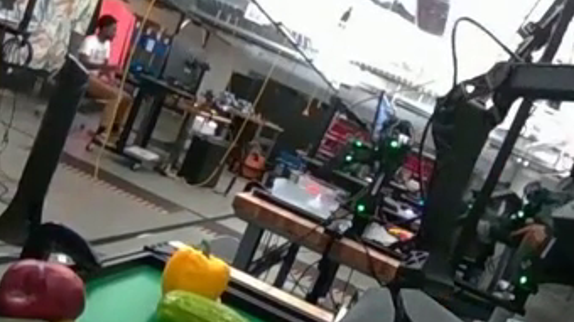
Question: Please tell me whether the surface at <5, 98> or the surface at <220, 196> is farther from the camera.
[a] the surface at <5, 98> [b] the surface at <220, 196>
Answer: [b]

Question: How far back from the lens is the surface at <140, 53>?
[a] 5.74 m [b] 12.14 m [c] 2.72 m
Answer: [a]

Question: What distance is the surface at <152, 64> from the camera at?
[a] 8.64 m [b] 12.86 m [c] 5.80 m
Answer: [c]

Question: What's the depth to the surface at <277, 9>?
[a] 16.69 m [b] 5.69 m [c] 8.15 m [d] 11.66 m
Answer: [b]

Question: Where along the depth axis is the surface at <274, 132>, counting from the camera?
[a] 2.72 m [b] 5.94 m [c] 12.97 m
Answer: [b]

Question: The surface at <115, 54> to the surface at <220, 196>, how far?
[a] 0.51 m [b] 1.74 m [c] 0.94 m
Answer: [b]

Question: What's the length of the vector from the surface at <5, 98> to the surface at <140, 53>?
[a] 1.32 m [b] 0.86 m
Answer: [a]

